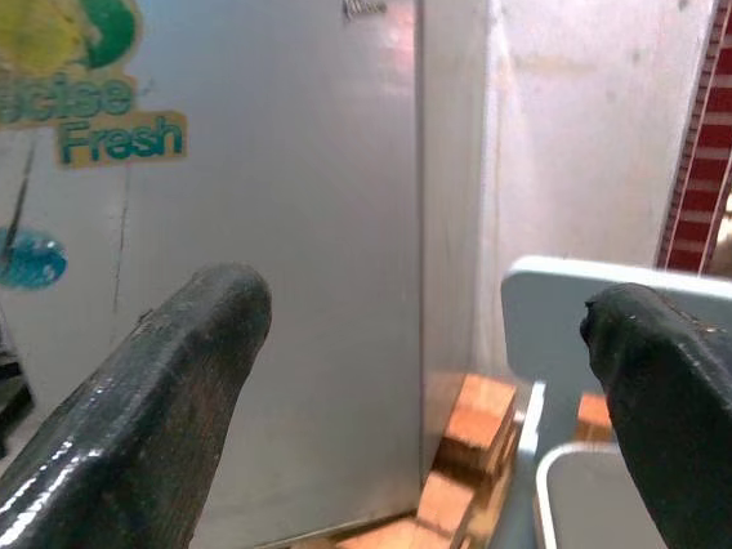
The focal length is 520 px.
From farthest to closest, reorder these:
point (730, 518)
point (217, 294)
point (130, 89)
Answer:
point (130, 89) → point (217, 294) → point (730, 518)

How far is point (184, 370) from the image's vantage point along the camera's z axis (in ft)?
0.22

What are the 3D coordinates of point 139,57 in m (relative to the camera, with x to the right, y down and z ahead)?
(-0.184, -0.177, 0.421)

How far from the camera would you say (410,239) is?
0.57 m

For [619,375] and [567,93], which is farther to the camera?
[567,93]

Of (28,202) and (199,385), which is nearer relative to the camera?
(199,385)

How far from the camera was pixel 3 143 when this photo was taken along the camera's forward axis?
1.376ft

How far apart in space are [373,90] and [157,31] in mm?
192

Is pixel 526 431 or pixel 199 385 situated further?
pixel 526 431

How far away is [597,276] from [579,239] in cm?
37.3

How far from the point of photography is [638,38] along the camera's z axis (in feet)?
2.39

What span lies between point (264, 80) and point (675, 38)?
602mm

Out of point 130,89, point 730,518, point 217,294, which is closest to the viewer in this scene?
point 730,518

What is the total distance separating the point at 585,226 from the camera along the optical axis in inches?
34.08

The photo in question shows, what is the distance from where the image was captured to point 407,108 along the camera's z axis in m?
0.52

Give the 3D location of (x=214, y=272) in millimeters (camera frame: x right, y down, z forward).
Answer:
(-27, 0, 92)

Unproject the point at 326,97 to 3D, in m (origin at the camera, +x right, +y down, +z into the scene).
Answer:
(-0.037, -0.165, 0.482)

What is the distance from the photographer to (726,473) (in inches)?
2.47

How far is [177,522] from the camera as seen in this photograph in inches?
2.67

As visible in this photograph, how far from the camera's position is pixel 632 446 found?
85 mm

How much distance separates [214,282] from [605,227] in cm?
88.0

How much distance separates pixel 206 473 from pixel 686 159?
0.86 metres

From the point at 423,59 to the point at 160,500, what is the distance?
515mm
